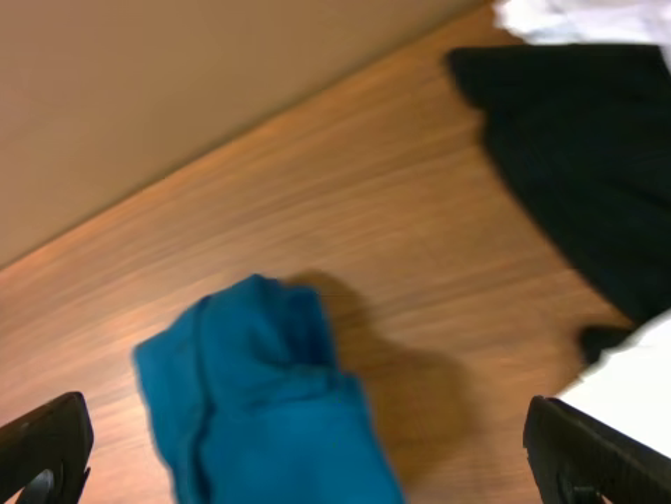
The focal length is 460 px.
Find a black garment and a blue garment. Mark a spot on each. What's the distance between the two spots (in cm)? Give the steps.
Black garment: pixel (593, 142), depth ~ 32.2 cm
Blue garment: pixel (263, 434), depth ~ 30.2 cm
Difference across the image ~ 30.7 cm
Depth difference = 32.2 - 30.2 = 2.0 cm
Total distance = sqrt(difference across the image**2 + depth difference**2) = sqrt(30.7**2 + 2.0**2) = 30.8 cm
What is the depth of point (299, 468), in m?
0.29
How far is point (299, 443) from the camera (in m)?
0.29
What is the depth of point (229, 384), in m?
0.32
